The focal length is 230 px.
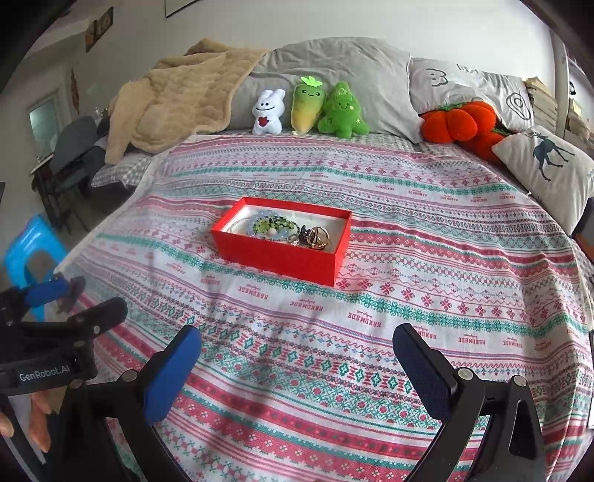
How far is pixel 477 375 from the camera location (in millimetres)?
173

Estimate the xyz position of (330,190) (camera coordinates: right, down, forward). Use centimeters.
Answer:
(6.4, -13.8, 43.3)

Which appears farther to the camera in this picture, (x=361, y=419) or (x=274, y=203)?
(x=274, y=203)

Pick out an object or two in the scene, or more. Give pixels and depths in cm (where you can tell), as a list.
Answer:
- bed [408,230]: 34.3 cm
- pale wall [278,22]
- blue plastic stool [31,248]
- dark folding chair [70,156]
- beige blanket [178,99]: 76.6 cm

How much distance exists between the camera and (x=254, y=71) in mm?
723

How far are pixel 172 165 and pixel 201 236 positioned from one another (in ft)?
1.55

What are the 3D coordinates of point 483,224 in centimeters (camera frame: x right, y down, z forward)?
(36.0, -7.0, 33.5)

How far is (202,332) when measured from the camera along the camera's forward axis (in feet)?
0.81

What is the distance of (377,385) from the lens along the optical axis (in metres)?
0.19

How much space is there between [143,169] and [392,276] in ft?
3.32

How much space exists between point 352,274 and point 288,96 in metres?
0.72

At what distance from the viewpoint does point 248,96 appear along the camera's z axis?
0.71m

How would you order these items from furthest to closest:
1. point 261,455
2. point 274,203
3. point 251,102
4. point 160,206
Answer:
point 251,102, point 160,206, point 274,203, point 261,455

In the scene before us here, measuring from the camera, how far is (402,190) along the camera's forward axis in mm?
425

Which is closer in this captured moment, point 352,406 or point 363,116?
point 352,406

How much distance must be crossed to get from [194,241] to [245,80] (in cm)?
80.2

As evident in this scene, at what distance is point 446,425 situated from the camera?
0.04m

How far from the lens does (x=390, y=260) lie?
11.88 inches
